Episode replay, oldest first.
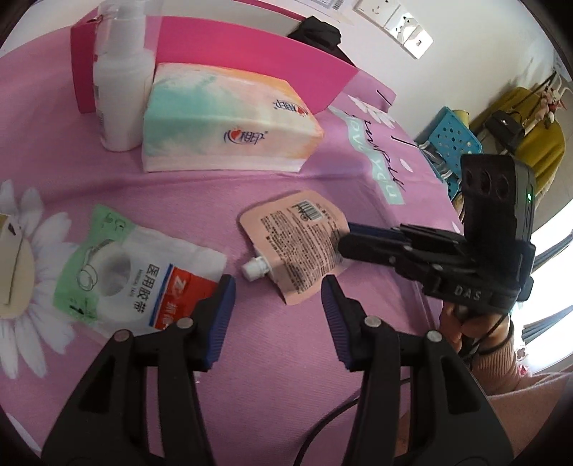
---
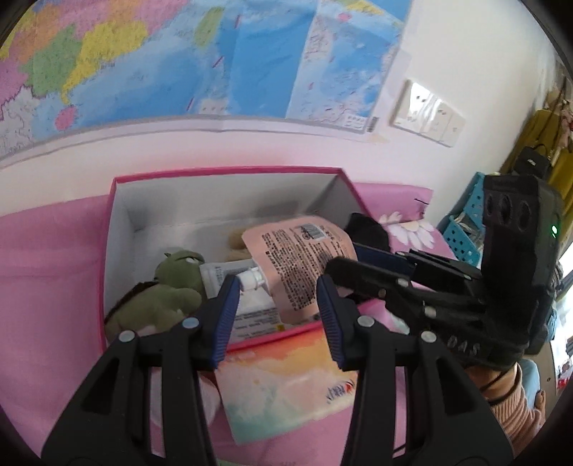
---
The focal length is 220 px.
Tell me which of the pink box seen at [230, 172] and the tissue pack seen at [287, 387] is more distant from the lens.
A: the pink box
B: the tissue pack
A
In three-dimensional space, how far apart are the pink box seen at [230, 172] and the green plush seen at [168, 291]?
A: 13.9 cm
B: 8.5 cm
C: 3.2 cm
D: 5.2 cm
A
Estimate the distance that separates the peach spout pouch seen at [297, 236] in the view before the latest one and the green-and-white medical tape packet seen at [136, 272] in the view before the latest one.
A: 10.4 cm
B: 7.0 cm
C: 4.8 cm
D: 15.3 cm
A
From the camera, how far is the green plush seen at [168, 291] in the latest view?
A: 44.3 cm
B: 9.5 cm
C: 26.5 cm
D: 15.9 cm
D
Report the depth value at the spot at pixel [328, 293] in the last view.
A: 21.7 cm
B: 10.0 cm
B
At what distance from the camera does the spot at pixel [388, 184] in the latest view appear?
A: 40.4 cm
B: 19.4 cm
A
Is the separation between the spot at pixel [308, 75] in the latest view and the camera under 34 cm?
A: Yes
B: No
A
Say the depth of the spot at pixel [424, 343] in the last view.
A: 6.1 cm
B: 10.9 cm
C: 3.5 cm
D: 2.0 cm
A
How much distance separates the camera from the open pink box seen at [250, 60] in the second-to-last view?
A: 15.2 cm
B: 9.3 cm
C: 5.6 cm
A
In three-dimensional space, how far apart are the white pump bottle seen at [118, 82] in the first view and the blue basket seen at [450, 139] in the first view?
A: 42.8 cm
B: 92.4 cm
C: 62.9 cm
B
